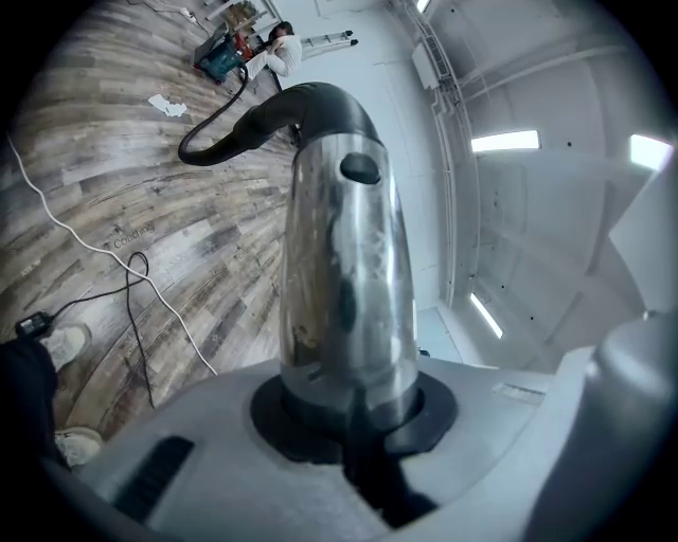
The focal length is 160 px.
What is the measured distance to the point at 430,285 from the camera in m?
4.457

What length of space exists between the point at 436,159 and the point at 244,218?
12.430 ft

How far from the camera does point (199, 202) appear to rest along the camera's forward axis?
27.65 inches

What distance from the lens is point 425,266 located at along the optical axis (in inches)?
163.21

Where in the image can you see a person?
[279, 48]

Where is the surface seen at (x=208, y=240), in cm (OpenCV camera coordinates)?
(-76.8, -14.9, 73.9)

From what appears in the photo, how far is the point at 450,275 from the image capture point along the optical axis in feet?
12.347

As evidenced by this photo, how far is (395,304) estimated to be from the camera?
6.7cm

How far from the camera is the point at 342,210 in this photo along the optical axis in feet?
0.225

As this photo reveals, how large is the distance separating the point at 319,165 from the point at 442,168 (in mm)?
4123

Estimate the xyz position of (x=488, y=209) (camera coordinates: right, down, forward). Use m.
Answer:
(3.221, -1.307, 2.765)

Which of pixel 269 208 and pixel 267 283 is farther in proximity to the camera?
pixel 269 208

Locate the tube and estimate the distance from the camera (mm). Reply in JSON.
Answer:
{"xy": [344, 265], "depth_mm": 64}

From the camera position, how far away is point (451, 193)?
269.7 cm

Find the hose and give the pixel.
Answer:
[229, 143]

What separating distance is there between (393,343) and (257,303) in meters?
1.174

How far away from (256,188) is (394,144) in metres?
2.930

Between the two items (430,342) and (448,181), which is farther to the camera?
(430,342)

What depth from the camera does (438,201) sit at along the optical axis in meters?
3.270

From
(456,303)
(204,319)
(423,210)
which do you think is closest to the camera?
(204,319)
